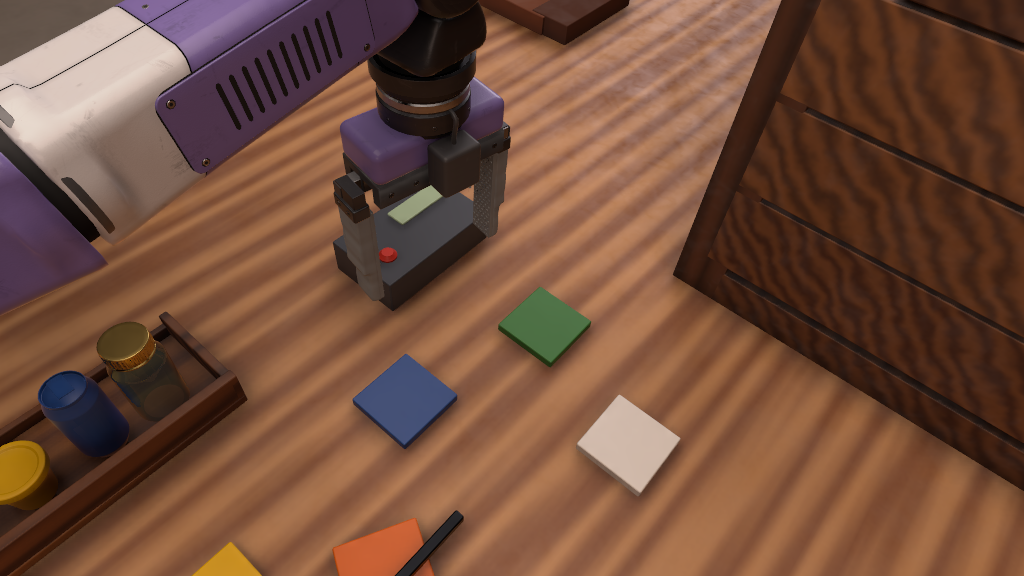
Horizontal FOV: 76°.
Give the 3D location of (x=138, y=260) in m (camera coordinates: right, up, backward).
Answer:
(-0.461, 0.034, -0.812)

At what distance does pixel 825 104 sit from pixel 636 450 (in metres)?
0.379

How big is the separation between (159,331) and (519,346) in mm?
397

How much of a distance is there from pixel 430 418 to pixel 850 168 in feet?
1.570

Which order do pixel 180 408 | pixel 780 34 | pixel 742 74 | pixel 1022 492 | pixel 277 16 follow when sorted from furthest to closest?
pixel 742 74 > pixel 1022 492 > pixel 180 408 > pixel 780 34 > pixel 277 16

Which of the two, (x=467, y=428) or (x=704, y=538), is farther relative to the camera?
(x=467, y=428)

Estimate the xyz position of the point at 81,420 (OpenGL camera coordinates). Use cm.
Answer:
(-38.0, -11.7, -58.1)

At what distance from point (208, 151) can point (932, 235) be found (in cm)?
60.3

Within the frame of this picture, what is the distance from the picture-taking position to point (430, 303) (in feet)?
2.627

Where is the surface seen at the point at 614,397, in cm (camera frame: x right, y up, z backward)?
(11.4, -12.2, -73.5)

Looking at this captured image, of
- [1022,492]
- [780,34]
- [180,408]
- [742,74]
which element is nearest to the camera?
[780,34]

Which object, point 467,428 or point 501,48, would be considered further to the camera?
point 501,48

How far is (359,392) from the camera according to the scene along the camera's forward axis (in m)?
0.718

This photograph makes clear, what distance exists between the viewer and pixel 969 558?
2.123ft

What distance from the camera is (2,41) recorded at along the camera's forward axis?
2.435 m

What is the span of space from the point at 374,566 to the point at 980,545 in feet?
1.951

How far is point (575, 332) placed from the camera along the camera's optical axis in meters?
0.773

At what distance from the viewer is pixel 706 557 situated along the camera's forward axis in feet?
2.070

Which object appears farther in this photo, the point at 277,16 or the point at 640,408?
the point at 640,408

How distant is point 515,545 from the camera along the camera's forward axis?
62.6 centimetres

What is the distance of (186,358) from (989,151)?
2.575 feet

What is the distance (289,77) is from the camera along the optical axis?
0.310 meters

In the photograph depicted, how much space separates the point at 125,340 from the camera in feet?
1.962
